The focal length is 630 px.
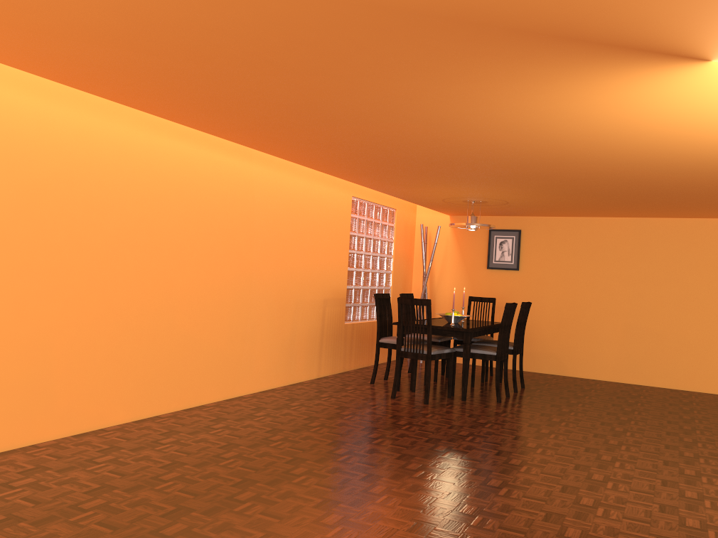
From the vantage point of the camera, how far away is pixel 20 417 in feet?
10.3

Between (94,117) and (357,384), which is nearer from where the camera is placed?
(94,117)

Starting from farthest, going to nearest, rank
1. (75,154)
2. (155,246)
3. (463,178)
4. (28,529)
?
(463,178), (155,246), (75,154), (28,529)

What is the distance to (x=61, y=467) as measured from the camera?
2866mm

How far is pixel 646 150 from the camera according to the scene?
338 cm

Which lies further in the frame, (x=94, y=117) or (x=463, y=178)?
(x=463, y=178)

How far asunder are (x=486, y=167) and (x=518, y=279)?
3122 mm

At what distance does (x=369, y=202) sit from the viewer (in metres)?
6.51

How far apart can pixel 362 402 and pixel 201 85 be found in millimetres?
2809

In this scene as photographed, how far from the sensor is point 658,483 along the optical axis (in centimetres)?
315

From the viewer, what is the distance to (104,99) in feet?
11.4

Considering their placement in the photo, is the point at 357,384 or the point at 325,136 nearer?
the point at 325,136

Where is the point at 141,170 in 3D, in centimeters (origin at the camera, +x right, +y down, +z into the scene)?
(-129, -59, 374)

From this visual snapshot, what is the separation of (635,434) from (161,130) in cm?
365

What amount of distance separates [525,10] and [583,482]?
7.60ft

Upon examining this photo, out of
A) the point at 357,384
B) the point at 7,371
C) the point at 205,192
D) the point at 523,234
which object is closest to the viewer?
the point at 7,371

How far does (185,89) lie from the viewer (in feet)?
8.96

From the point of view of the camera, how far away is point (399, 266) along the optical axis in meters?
7.22

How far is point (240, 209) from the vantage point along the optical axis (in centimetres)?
459

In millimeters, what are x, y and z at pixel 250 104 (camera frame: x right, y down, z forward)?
(-503, -762, 2927)

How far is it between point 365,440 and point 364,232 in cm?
310

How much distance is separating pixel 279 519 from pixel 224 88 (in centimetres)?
177

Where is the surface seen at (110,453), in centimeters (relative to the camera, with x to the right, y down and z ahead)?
(-123, 91, 312)
